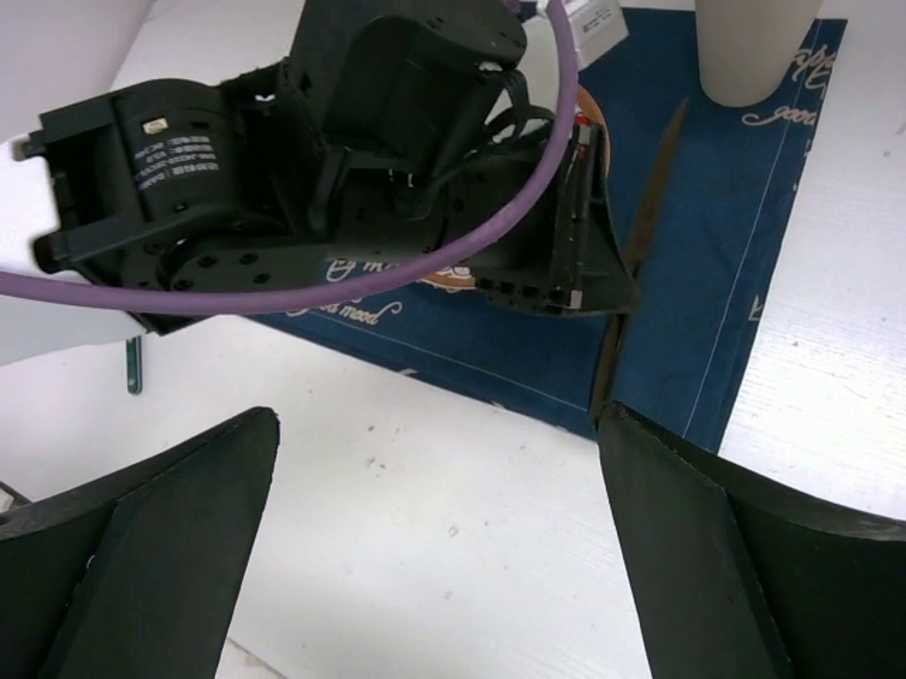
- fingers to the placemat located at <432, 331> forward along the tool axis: 23cm
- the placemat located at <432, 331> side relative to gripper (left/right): left
